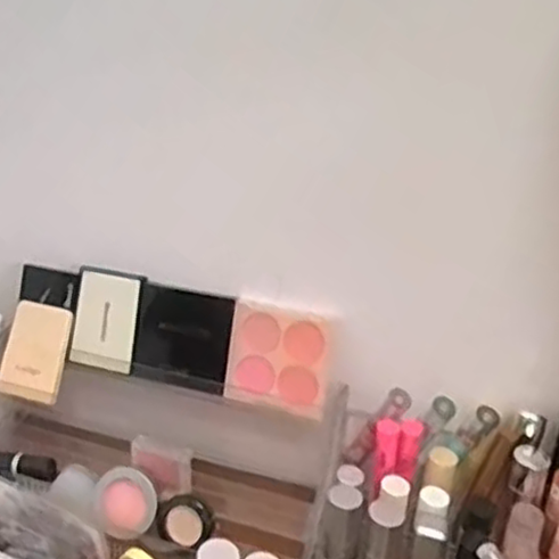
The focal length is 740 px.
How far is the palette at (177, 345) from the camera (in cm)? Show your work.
Endpoints: (136, 327), (229, 345)
Physical size ≈ 7.5 cm
Size in the image = √((229 − 136)² + (345 − 327)²) = 95 px
Distance = focal length × physical size ÷ size in the image = 740 × 7.5 ÷ 95 = 58.4 cm
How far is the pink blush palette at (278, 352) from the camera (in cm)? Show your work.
Endpoints: (229, 348), (329, 369)
Physical size ≈ 7.7 cm
Size in the image = √((329 − 229)² + (369 − 348)²) = 102 px
Distance = focal length × physical size ÷ size in the image = 740 × 7.7 ÷ 102 = 55.9 cm
